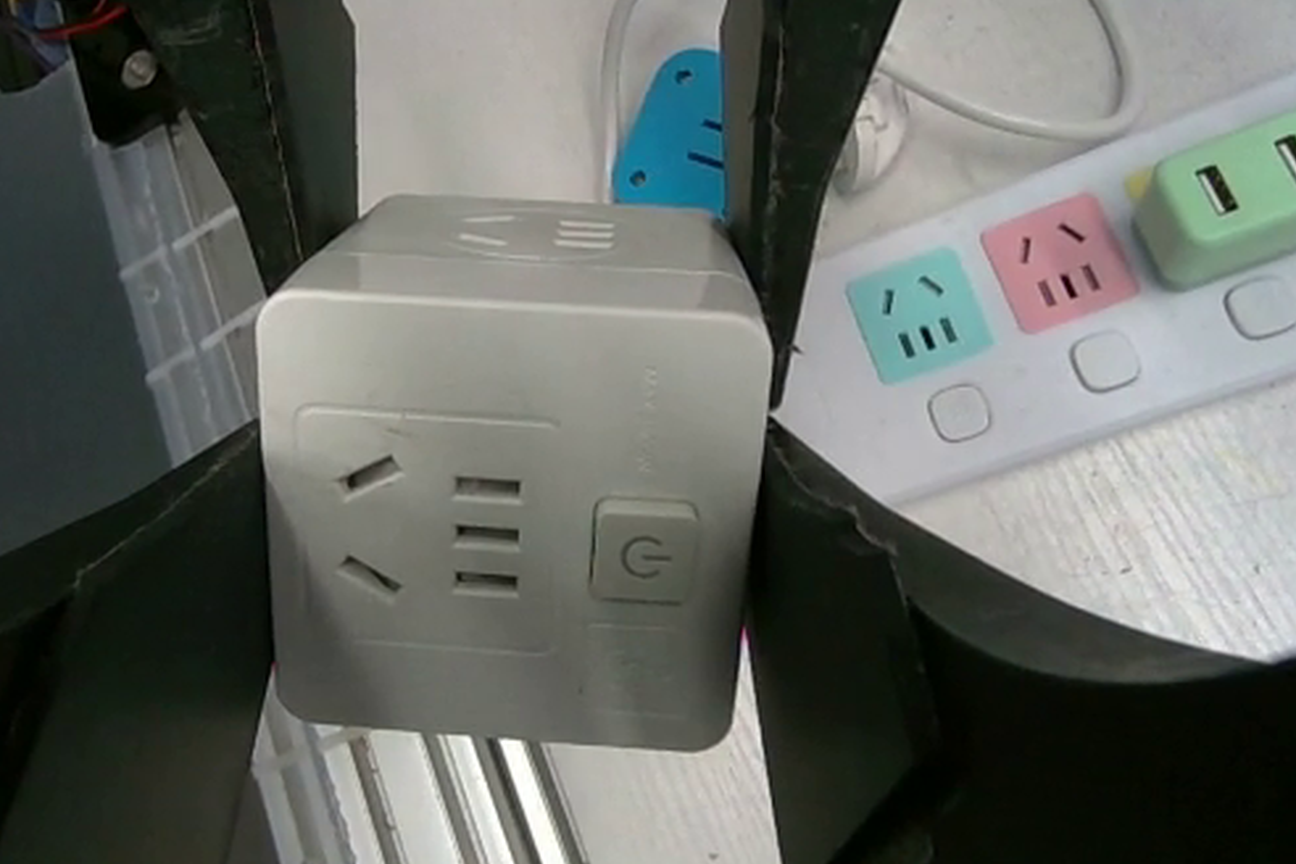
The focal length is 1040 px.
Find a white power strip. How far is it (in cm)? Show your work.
Pixel: (986, 396)
Opposite edges: (1066, 163), (1163, 414)
Size in the image = sqrt((1163 - 1066)**2 + (414 - 163)**2) = 269 px
Real size ~ 7.7 cm
Distance = focal length * real size / size in the image = 1040 * 7.7 / 269 = 29.8 cm
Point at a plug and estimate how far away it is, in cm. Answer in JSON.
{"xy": [1231, 204], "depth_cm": 24.4}
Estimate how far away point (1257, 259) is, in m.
0.27
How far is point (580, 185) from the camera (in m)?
0.39
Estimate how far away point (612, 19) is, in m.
0.39
